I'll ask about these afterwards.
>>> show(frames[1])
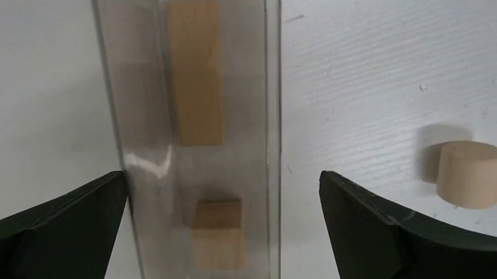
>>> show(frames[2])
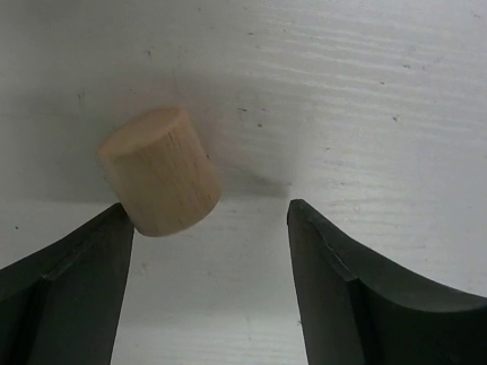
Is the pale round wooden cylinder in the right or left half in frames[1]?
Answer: Right.
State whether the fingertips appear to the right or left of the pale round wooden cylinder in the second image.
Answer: Right.
